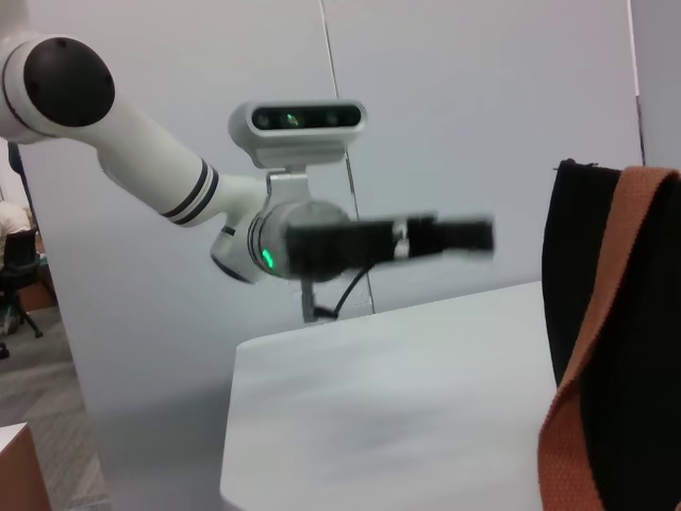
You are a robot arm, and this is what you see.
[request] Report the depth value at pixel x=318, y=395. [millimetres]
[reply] 595
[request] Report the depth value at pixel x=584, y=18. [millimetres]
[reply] 866
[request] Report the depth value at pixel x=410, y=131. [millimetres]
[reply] 845
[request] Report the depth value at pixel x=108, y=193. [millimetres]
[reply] 783
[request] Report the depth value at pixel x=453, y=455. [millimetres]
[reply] 450
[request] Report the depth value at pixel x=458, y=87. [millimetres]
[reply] 848
